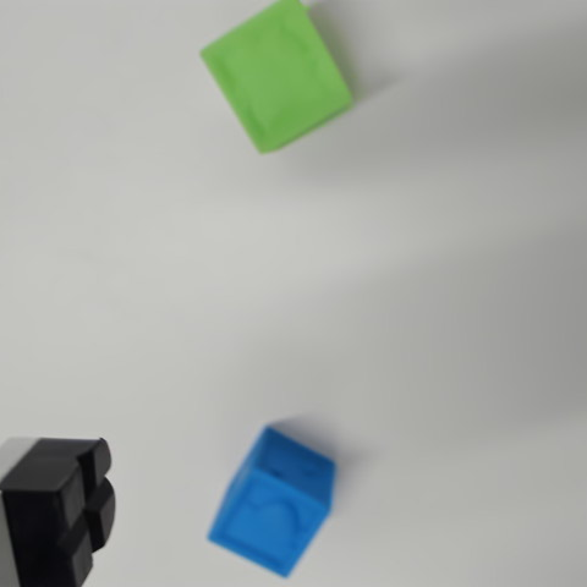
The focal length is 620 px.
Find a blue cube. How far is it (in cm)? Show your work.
Position in the image: (275, 508)
Edges: (247, 558), (306, 447)
Size in the image = √((306 − 247)² + (558 − 447)²) = 126 px
Real size ≈ 7.3 cm
Distance from the camera = focal length × real size ÷ size in the image = 620 × 7.3 ÷ 126 = 35.9 cm
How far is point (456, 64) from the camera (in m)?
0.34
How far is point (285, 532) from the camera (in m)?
0.36
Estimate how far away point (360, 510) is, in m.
0.41
